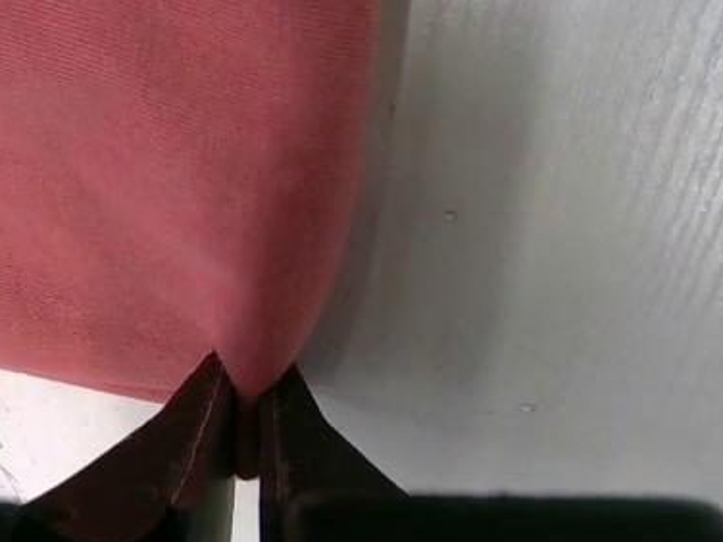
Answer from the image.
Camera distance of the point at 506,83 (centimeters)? 11.6 cm
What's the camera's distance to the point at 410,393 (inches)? 5.7 in
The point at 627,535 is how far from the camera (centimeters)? 3.4 cm
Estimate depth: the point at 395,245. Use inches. 5.2 in
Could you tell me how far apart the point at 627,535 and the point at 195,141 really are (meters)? 0.102 m
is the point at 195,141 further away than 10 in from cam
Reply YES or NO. NO
